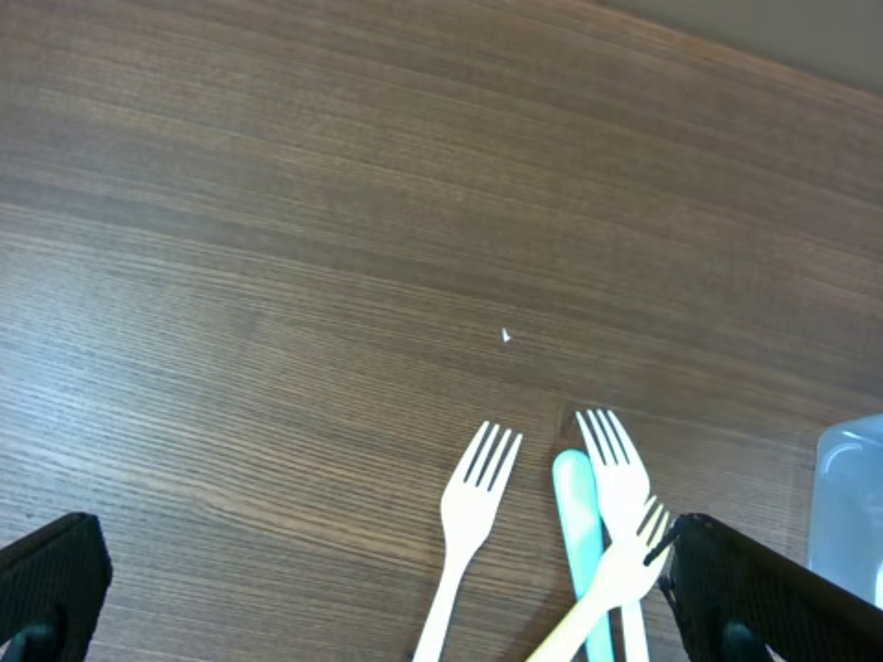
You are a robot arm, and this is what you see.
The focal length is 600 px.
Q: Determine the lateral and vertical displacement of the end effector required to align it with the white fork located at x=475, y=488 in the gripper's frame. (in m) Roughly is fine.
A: Aligning the claw with the white fork located at x=475, y=488 in the end effector's frame takes 0.04m to the right and 0.12m down.
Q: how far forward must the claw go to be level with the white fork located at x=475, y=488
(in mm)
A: Approx. 156mm.
